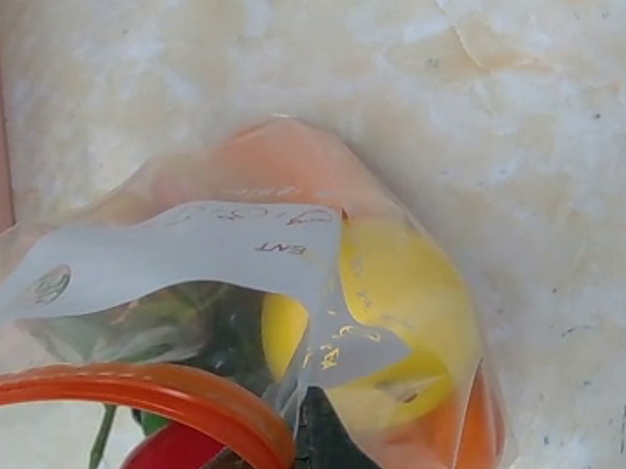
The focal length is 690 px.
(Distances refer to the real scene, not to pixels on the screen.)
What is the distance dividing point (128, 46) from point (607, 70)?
0.25m

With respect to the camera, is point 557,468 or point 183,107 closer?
point 557,468

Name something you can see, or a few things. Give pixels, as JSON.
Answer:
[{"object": "clear zip-top bag", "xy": [279, 293]}, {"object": "yellow lemon", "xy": [393, 311]}, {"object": "red zipper strip", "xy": [105, 391]}]

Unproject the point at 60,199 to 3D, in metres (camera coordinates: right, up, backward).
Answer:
(-0.136, 0.018, -0.370)

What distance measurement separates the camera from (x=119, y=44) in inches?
14.72

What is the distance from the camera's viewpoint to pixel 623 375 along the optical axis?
0.34m

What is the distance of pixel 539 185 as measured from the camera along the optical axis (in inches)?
13.74

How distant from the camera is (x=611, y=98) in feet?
1.15

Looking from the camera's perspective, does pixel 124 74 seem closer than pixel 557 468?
No

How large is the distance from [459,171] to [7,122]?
0.797 ft

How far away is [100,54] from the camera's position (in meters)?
0.37

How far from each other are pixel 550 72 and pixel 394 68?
7.8 centimetres

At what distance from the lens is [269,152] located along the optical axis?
0.35m

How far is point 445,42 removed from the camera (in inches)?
14.14

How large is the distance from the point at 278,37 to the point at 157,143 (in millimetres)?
84

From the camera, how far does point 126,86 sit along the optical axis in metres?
0.37

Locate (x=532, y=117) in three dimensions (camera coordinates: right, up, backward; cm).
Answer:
(11.1, 5.9, -35.2)
